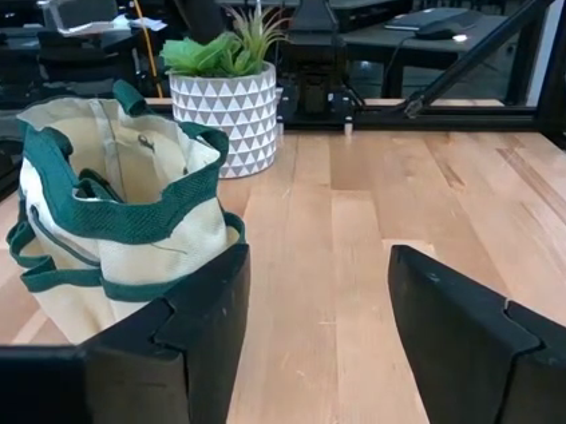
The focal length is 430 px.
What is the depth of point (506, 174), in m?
0.56
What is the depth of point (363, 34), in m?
1.20
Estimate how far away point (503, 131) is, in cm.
69.8
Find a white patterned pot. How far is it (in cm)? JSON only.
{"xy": [228, 103], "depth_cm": 50.4}
